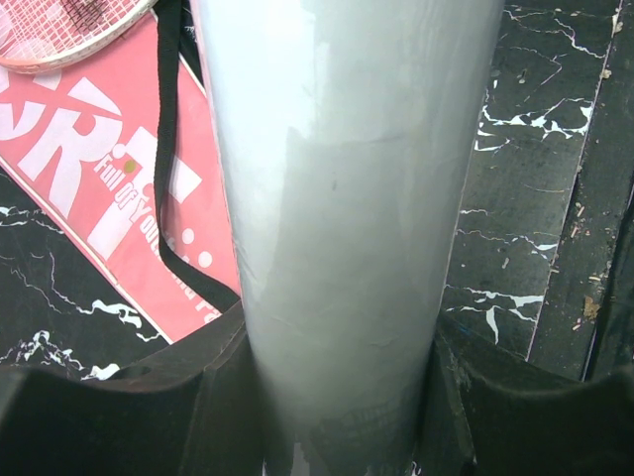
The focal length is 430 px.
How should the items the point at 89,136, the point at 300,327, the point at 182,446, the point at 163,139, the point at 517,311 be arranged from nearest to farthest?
the point at 182,446
the point at 300,327
the point at 517,311
the point at 163,139
the point at 89,136

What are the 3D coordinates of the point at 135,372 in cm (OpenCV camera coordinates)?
(-3.2, 2.4, 7.7)

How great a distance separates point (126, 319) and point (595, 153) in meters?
0.363

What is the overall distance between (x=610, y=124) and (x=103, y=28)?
1.353 feet

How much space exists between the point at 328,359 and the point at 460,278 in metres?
0.210

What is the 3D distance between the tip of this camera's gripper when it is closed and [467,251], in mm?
155

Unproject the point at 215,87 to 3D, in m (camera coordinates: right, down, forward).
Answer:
(-0.017, -0.025, 0.072)

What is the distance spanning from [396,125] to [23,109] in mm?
463

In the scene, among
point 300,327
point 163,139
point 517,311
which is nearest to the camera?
point 300,327

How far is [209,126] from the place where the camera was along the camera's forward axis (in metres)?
0.343

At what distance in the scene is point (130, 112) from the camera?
14.61 inches

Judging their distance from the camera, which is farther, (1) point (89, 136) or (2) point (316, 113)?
(1) point (89, 136)

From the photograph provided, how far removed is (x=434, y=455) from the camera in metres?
0.094

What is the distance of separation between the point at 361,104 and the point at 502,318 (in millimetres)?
237

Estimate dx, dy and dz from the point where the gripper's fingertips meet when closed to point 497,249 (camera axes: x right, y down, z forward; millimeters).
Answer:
(108, -12, 120)

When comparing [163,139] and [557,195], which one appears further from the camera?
[163,139]

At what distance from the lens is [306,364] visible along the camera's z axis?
86mm

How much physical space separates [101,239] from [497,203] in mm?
305

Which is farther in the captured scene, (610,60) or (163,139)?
(163,139)

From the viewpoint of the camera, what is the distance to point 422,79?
0.206ft

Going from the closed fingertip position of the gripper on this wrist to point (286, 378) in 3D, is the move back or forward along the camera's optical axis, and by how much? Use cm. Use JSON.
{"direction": "back", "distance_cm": 5.8}

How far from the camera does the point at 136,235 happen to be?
1.137 feet

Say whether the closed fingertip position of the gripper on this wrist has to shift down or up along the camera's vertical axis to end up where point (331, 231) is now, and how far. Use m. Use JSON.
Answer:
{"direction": "up", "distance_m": 0.020}

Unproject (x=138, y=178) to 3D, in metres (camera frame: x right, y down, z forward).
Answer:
(-0.143, -0.048, 0.357)

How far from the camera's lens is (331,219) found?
0.233 feet

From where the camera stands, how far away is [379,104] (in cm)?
6.3

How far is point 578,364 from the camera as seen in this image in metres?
0.247
